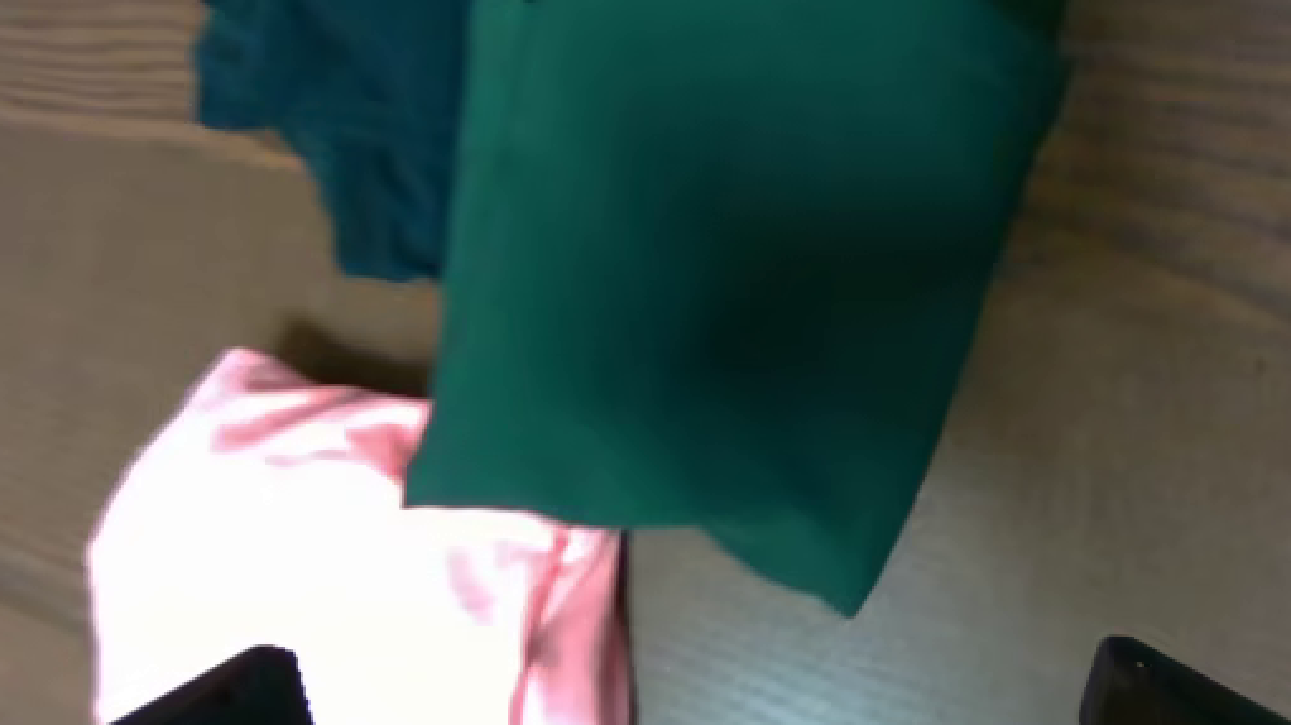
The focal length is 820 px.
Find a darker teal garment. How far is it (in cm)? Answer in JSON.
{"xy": [342, 66], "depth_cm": 26.2}
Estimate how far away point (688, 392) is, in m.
0.19
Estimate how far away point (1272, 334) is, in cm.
20.7
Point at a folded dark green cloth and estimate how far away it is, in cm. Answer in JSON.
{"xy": [721, 241], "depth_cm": 18.1}
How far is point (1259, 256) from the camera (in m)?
0.21
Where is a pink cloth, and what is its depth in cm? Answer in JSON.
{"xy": [317, 622], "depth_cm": 22.5}
